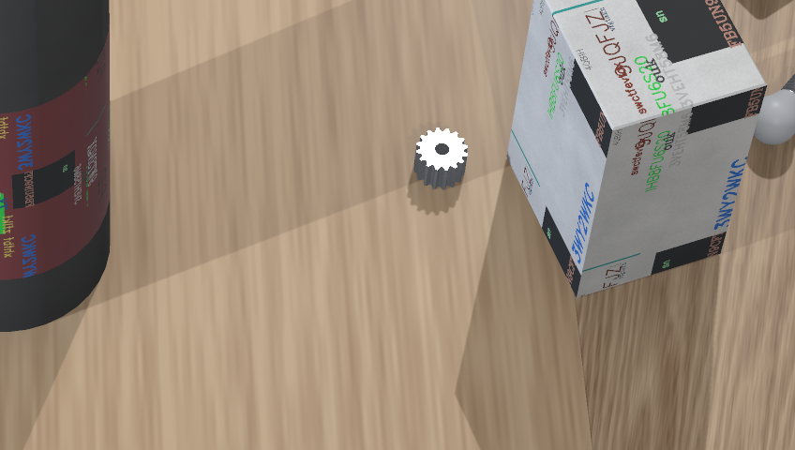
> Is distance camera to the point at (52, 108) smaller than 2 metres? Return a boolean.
True
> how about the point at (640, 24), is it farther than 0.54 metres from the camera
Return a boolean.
True
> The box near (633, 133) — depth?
1.30 metres.
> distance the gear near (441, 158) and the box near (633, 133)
0.13 metres.
